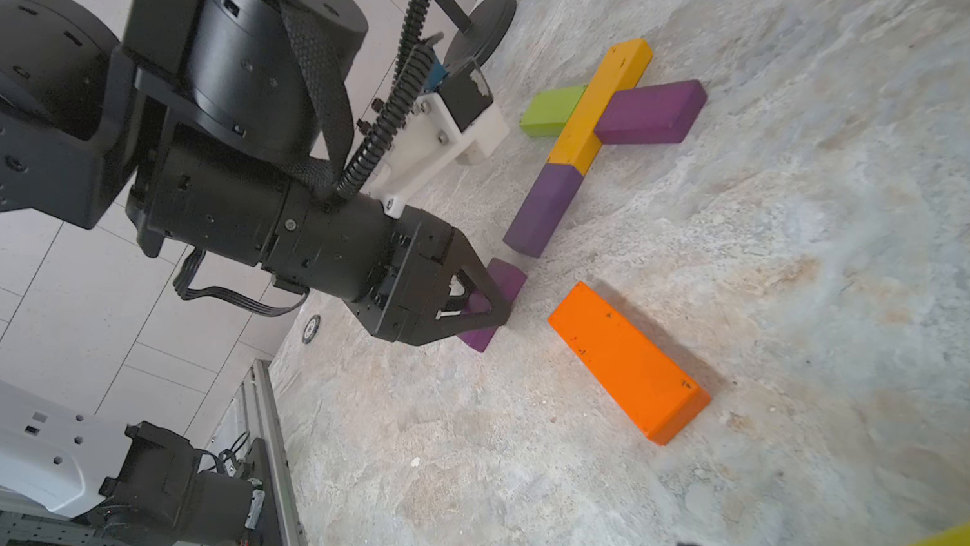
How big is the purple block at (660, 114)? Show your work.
Real size ≈ 6.1 cm
Edge pixels: (597, 124), (700, 109)
Apparent size = sqrt((700 - 597)^2 + (124 - 109)^2) = 104 px
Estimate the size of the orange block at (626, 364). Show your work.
Real size ≈ 8.7 cm
Edge pixels: (563, 301), (686, 424)
Apparent size = sqrt((686 - 563)^2 + (424 - 301)^2) = 174 px
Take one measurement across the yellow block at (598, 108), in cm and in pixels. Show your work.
Real size ≈ 9.3 cm
Edge pixels: (567, 164), (638, 39)
Apparent size = sqrt((638 - 567)^2 + (164 - 39)^2) = 144 px
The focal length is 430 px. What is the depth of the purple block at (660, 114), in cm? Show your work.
Depth = focal length * real size / apparent size = 430 * 6.1 / 104 = 25.2 cm
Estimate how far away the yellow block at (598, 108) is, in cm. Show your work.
Depth = focal length * real size / apparent size = 430 * 9.3 / 144 = 27.8 cm
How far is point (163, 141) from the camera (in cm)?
18.9
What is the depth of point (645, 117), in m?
0.260
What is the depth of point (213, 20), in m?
0.159
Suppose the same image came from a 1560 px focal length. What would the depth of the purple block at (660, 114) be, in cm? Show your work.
Depth = focal length * real size / apparent size = 1560 * 6.1 / 104 = 91.5 cm
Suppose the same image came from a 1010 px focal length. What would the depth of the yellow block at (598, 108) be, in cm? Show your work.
Depth = focal length * real size / apparent size = 1010 * 9.3 / 144 = 65.2 cm
